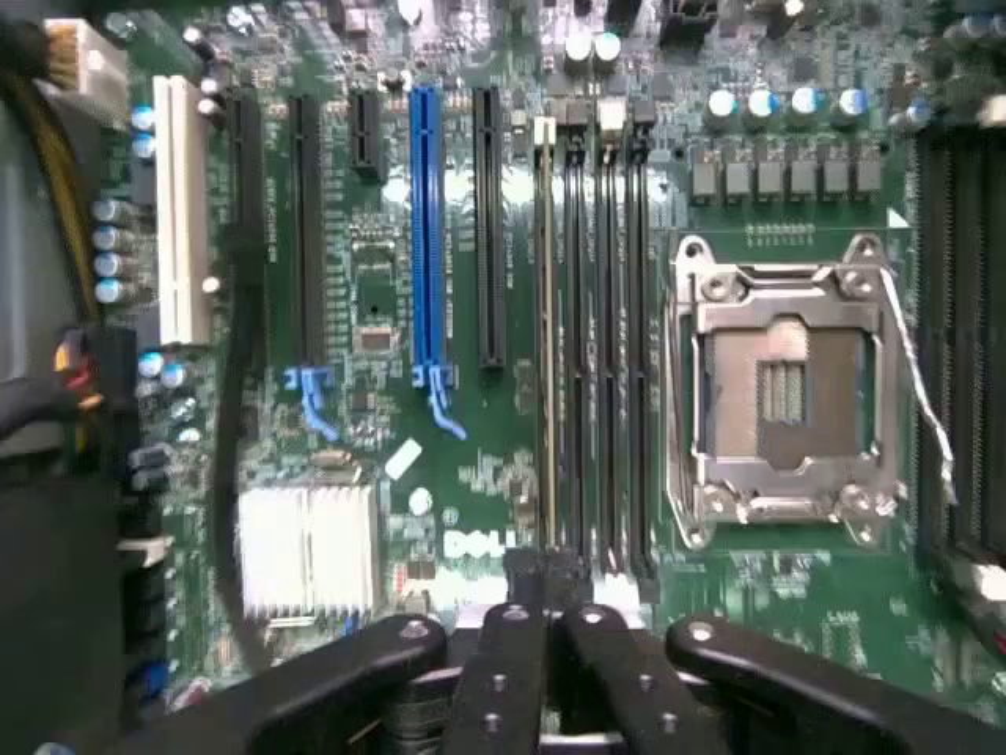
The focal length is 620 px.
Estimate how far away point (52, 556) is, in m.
0.167
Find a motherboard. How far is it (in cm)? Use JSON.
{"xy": [588, 305], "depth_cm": 20.6}
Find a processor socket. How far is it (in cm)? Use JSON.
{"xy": [780, 392], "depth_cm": 20.3}
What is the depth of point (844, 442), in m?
0.202
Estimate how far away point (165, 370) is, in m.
0.207
